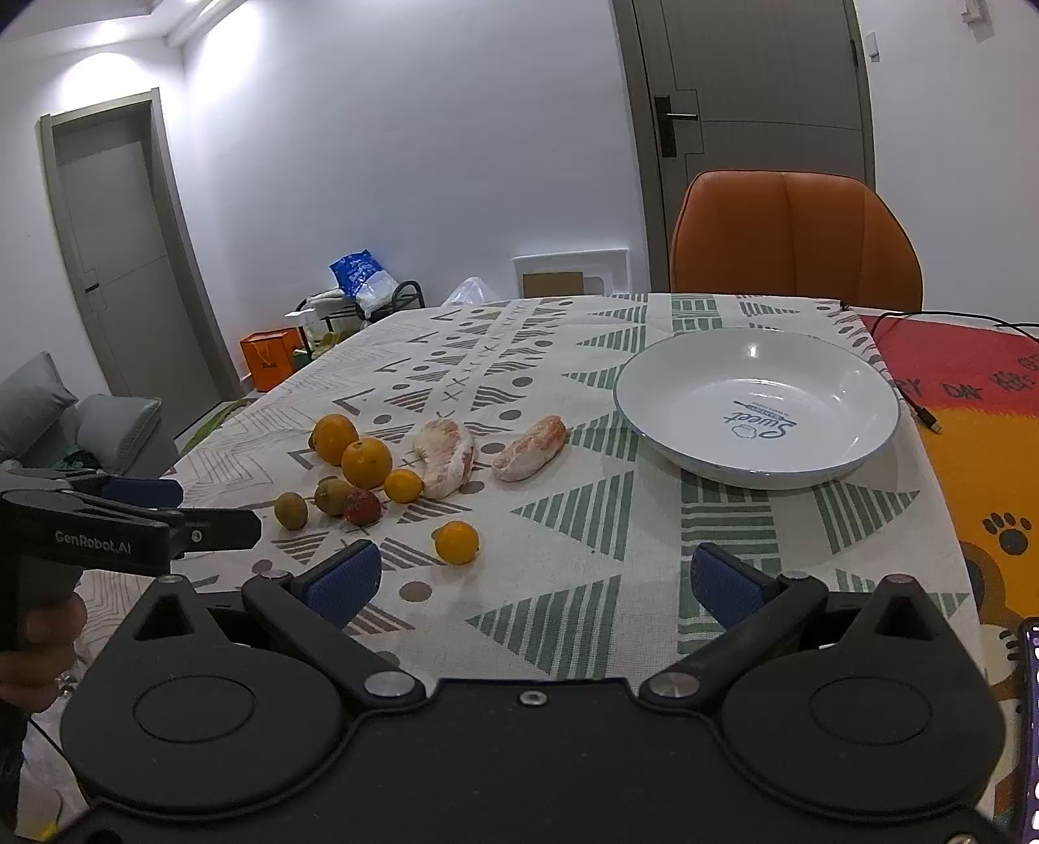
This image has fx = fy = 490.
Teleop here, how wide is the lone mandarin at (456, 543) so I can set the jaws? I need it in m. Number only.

0.026

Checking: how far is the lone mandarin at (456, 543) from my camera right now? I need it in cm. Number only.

26.2

